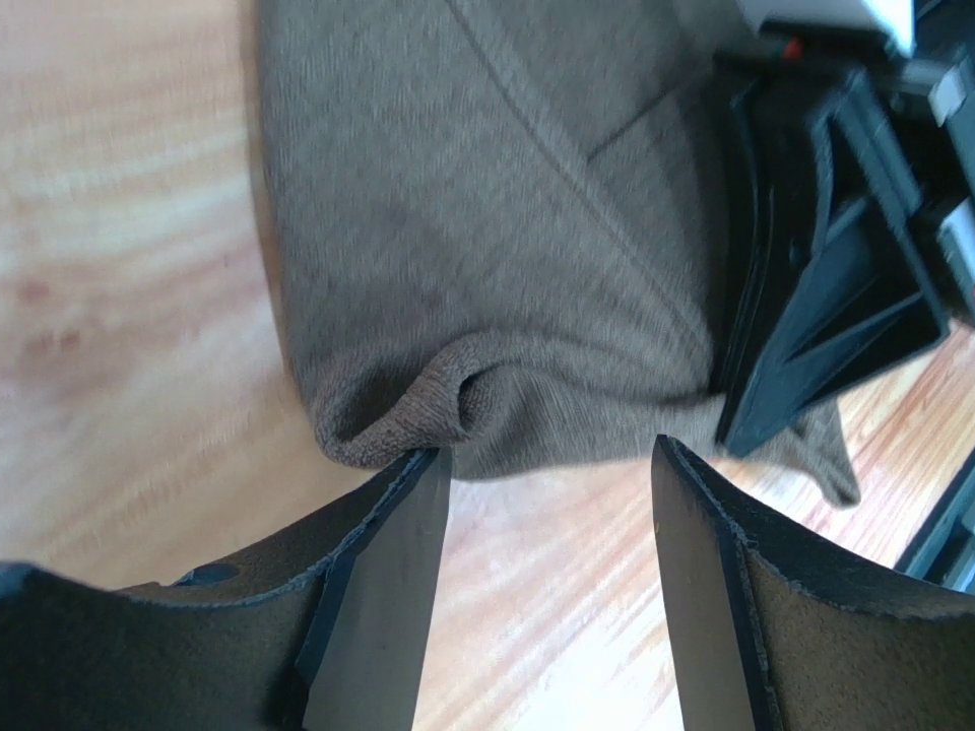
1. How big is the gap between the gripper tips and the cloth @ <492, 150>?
About 3.8 inches
